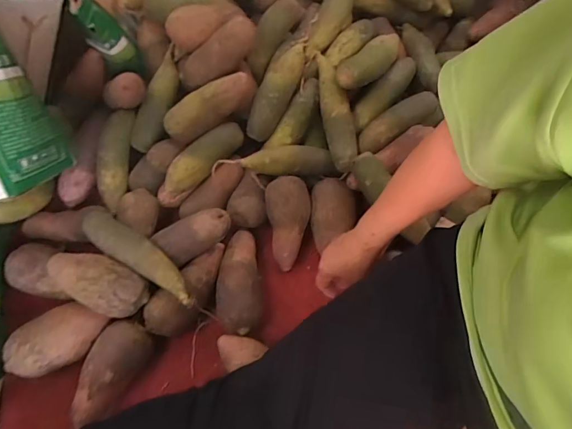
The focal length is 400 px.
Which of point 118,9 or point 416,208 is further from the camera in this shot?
point 118,9

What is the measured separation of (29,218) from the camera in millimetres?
771

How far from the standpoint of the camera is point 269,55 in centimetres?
81.2

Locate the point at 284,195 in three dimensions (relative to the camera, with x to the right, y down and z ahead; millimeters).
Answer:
(-2, -32, 697)

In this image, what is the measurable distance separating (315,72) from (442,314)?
52.1 cm

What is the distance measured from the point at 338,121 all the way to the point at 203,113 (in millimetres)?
242

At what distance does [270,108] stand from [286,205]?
0.594 feet

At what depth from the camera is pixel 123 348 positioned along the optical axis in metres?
0.646

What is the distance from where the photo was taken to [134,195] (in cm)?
75.0

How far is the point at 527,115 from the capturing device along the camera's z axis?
234 millimetres

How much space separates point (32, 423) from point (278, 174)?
0.585 metres

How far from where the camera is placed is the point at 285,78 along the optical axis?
740 millimetres

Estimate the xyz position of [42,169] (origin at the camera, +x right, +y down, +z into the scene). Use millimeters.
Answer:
(-370, -69, 650)

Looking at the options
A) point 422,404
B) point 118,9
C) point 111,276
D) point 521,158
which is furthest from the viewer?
point 118,9

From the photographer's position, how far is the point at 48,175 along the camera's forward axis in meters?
0.667

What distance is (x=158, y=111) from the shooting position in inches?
31.53

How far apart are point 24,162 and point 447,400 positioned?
646mm

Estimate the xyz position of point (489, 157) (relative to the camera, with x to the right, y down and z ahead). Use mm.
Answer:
(154, -43, 291)

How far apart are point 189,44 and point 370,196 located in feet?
1.476

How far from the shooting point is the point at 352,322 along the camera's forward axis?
440 mm

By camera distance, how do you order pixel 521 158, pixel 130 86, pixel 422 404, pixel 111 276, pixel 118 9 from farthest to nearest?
pixel 118 9, pixel 130 86, pixel 111 276, pixel 422 404, pixel 521 158

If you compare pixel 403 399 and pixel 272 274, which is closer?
pixel 403 399

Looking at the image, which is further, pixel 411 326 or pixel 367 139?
pixel 367 139
